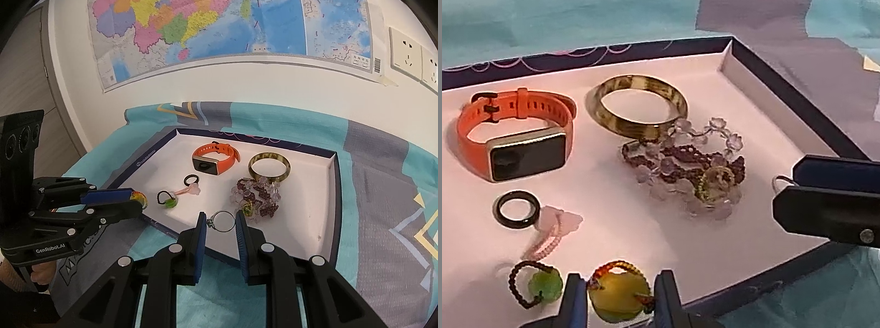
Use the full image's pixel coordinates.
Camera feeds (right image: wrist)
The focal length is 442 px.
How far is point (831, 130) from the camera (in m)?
0.264
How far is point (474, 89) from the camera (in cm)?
26.6
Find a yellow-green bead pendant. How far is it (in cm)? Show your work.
Location: (618, 304)
Opposite edges: (608, 262), (630, 321)
Size in pixels = sqrt((630 - 608)^2 + (321 - 262)^2) = 63 px
Physical size ≈ 1.9 cm
Depth = focal length * physical size / size in pixels = 442 * 1.9 / 63 = 13.3 cm
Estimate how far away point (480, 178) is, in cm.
23.0
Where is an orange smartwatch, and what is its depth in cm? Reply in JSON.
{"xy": [517, 139], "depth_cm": 21.9}
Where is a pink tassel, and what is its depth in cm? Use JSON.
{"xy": [553, 232], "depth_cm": 20.2}
